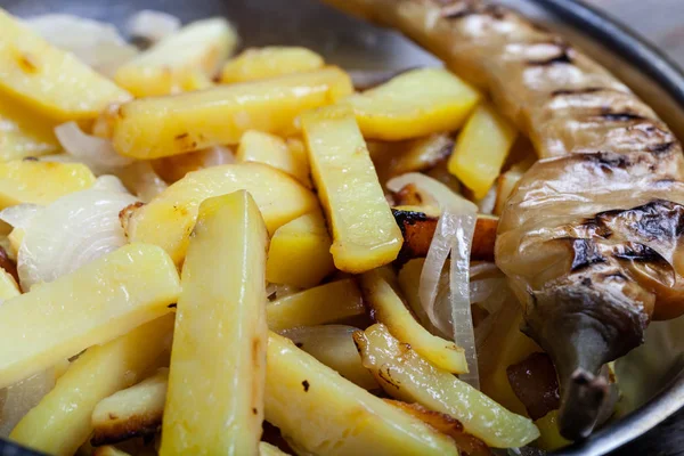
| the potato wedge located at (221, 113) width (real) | 0.6 inches |
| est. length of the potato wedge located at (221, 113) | 2.4 inches |
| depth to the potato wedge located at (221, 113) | 10.3 inches |
